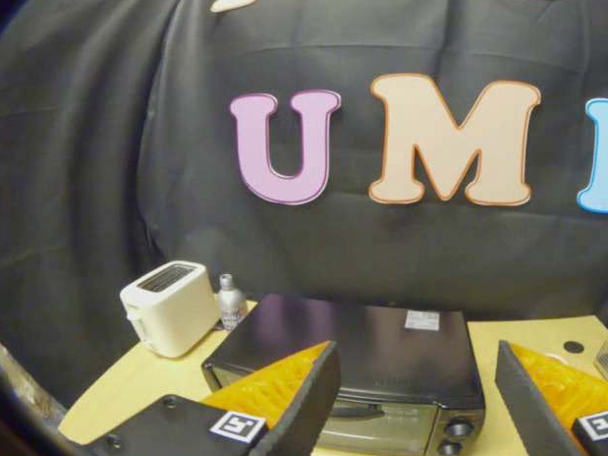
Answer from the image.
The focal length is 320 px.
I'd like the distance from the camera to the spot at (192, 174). The spot at (192, 174) sits about 897 millimeters away.
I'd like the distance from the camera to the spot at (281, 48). The spot at (281, 48) sits about 687 millimeters away.
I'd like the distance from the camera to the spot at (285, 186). The spot at (285, 186) sits about 786 millimeters away.
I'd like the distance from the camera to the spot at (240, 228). The spot at (240, 228) sits about 883 millimeters away.
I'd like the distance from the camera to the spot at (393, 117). The spot at (393, 117) sits about 620 millimeters away.
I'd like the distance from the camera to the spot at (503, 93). The spot at (503, 93) sits about 515 millimeters away.
